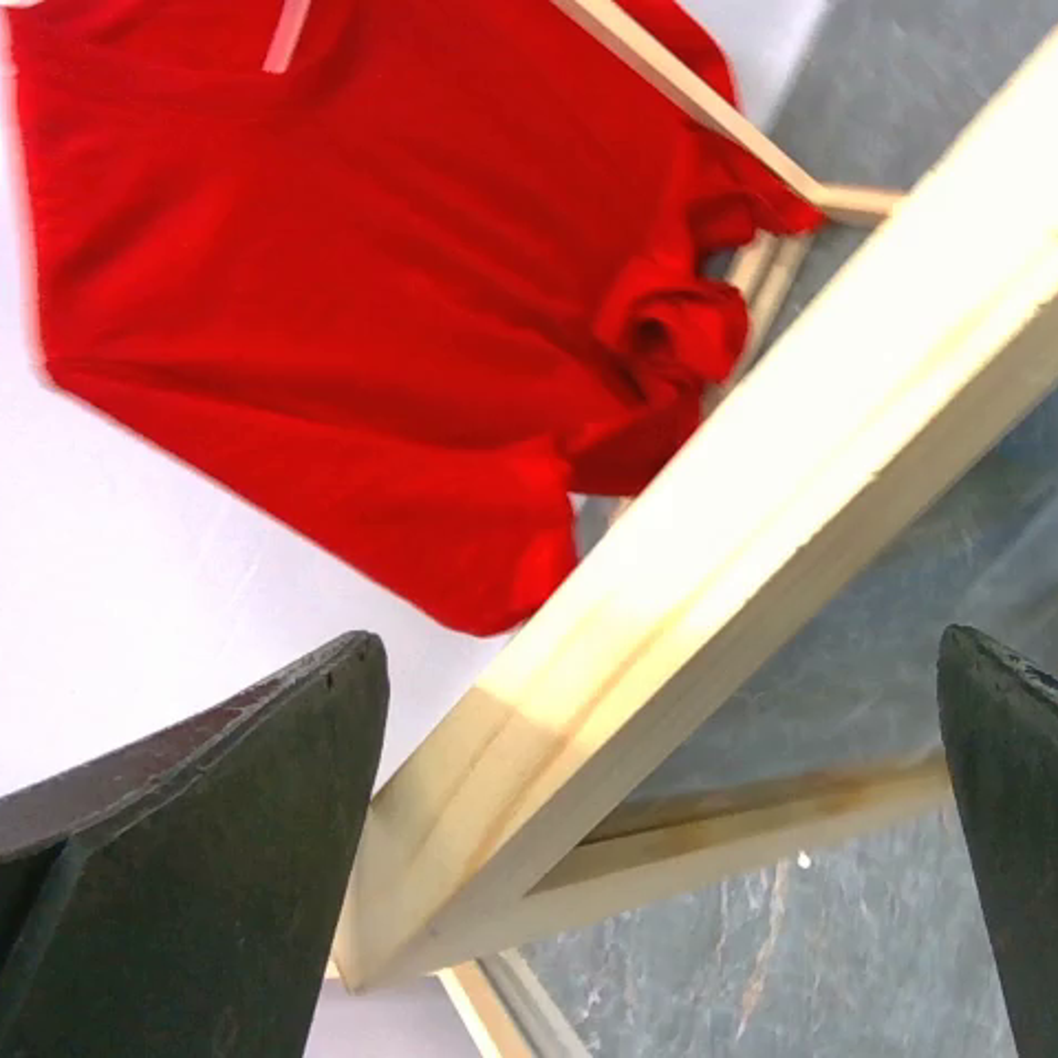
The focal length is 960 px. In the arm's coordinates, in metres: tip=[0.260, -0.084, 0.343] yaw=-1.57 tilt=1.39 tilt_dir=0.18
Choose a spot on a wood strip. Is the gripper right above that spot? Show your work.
Wood strip: pixel (832, 446)
Going straight down, the gripper lands at: (657, 651)
Error right in the image: about 0.046 m
Error up in the image: about 0.011 m
Image right, in the arm's axes = (cos(yaw), sin(yaw)) = (cos(-1.57), sin(-1.57)) = (0.001, -1.000)
Image up, in the arm's axes = (-sin(yaw), cos(yaw)) = (1.000, 0.001)
Move = error right * image right + error up * image up = 0.046 * (0.001, -1.000) + 0.011 * (1.000, 0.001) = (0.011, -0.046) m
Target = tip + move = (0.260, -0.084) + (0.011, -0.046) = (0.271, -0.130) m
Distance to move = sqrt(0.011^2 + (-0.046)^2) = 0.047 m
Lined up (within 0.02 m)? 0.047 >= 0.02, so no
